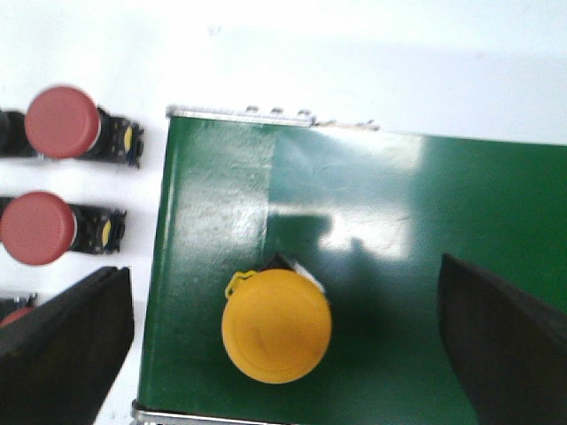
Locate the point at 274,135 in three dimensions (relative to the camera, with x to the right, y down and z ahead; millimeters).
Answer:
(-5, -30, 225)

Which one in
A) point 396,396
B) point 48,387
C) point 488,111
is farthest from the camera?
point 488,111

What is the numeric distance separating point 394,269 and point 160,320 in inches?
4.78

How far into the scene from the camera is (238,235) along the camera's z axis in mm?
224

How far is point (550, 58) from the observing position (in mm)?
293

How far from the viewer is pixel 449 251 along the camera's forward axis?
0.219 meters

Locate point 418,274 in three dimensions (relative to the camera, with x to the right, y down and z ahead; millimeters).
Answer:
(67, 41, 219)

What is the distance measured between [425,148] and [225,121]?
0.340ft

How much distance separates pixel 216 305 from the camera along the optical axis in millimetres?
222

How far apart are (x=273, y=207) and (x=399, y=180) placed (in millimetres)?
66

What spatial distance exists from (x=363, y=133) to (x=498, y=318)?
15.3cm

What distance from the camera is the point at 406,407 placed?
213mm

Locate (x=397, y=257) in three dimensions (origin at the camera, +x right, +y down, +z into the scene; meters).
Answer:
(0.057, 0.033, 0.220)

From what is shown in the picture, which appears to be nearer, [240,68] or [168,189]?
[168,189]

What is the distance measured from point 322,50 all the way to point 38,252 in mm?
214

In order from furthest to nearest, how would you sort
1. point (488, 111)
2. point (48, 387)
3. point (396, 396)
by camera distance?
point (488, 111), point (396, 396), point (48, 387)

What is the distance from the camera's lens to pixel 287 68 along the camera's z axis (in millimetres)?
302

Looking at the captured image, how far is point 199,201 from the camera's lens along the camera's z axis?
0.226 m

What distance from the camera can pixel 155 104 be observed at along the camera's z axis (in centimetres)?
30.3

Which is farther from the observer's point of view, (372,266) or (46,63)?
(46,63)

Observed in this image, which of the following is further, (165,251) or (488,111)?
(488,111)

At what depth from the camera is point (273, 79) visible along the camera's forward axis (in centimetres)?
30.2

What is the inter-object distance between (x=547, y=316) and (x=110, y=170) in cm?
28.1
